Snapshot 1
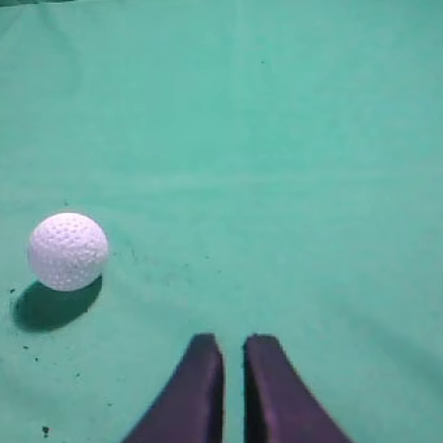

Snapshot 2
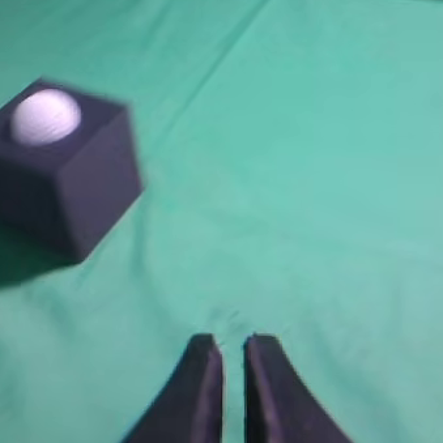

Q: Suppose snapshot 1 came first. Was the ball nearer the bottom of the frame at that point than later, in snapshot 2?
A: yes
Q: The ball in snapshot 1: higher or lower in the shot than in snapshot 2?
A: lower
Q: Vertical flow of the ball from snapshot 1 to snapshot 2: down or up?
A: up
